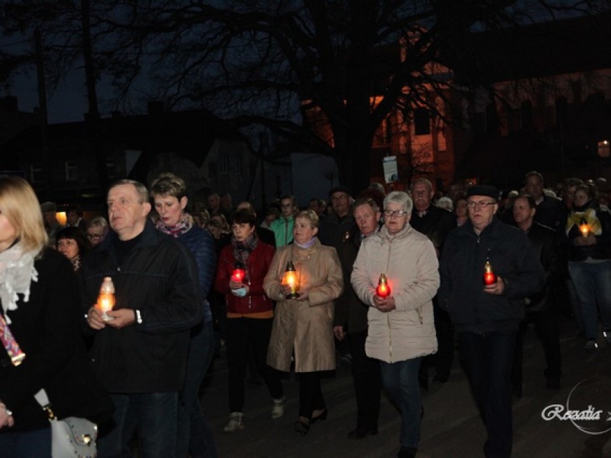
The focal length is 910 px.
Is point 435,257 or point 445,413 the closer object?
point 435,257

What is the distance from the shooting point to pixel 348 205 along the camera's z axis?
37.3ft

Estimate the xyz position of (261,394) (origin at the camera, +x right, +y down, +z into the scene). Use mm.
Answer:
(-499, 1873, 10316)

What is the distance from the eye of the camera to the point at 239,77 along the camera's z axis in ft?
81.1

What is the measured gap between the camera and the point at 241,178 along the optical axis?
6973cm

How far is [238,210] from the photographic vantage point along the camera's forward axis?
8.87m

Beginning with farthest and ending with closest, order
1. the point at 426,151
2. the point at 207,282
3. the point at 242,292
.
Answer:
the point at 426,151 → the point at 242,292 → the point at 207,282

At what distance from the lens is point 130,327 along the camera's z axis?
5.08 meters

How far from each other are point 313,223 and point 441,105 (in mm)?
20375

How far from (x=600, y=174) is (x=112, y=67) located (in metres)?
46.7

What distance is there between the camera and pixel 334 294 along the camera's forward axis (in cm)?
805

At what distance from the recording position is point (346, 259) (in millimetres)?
8591

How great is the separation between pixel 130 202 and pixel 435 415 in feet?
14.6

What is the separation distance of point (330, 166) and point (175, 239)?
71.5 m

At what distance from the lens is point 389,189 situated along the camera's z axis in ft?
182

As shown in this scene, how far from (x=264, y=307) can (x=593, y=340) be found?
5124mm

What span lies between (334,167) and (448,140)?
1027 centimetres

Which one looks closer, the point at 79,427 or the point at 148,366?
the point at 79,427

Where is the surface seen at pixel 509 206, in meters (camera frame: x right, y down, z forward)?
(3.12, -0.35, 13.91)

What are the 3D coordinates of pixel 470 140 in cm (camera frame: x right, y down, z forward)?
(1314, -707, 7240)

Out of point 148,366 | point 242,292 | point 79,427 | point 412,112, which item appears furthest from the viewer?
point 412,112

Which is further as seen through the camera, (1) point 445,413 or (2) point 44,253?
(1) point 445,413

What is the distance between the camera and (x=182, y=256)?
5.32 metres
